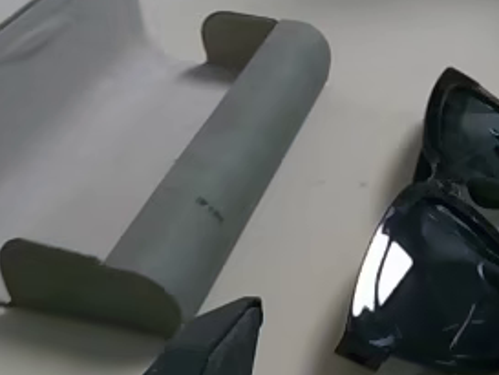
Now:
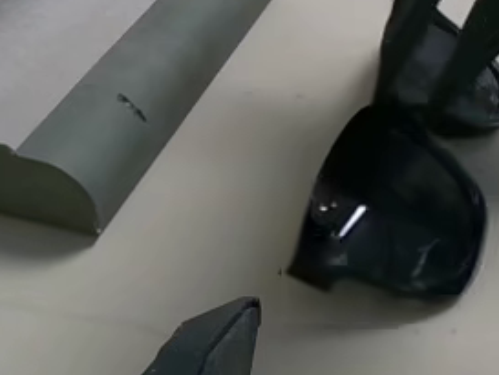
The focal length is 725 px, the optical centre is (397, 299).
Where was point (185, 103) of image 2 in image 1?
[253, 198]
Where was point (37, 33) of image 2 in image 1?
[101, 134]
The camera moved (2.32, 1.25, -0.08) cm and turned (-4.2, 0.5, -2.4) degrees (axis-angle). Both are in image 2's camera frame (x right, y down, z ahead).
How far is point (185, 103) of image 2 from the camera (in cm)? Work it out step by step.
Match in image 1: (253, 198)
Lens distortion: small
Without the rotation = (253, 198) rotated by (4.2, -0.5, 2.4) degrees = (250, 137)
Shift in x = 250 - 185 = 65 px
Pixels from centre = 250 - 397 = -147 px
Depth = (focal length × move right - pixels from centre × move ahead) / shift = (725 × 2.32 - (-147) × (-0.08)) / 65 = (1682 - 11.76) / 65 = 1670.24 / 65 = 25.7 cm
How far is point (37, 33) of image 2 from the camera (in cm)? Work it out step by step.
Match in image 1: (101, 134)
Lens distortion: small
Without the rotation = (101, 134) rotated by (4.2, -0.5, 2.4) degrees = (96, 64)
Shift in x = 96 - 37 = 59 px
Pixels from centre = 96 - 397 = -301 px
Depth = (focal length × move right - pixels from centre × move ahead) / shift = (725 × 2.32 - (-301) × (-0.08)) / 59 = (1682 - 24.08) / 59 = 1657.92 / 59 = 28.1 cm
